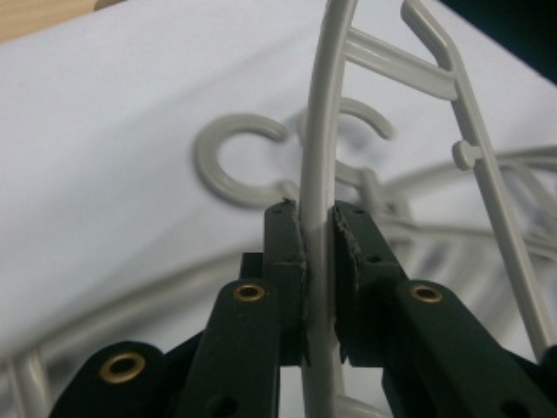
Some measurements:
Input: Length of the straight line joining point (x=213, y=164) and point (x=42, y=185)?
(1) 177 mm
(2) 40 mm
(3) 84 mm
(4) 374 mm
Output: (3)
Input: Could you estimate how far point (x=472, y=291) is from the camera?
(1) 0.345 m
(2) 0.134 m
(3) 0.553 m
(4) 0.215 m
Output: (4)
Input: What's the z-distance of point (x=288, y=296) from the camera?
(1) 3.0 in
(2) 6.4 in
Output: (1)
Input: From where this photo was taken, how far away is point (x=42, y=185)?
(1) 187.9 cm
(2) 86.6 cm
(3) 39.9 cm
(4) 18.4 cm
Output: (4)
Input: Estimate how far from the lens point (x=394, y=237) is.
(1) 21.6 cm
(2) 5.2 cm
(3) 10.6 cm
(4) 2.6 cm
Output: (1)
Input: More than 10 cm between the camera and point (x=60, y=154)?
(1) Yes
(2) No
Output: (1)
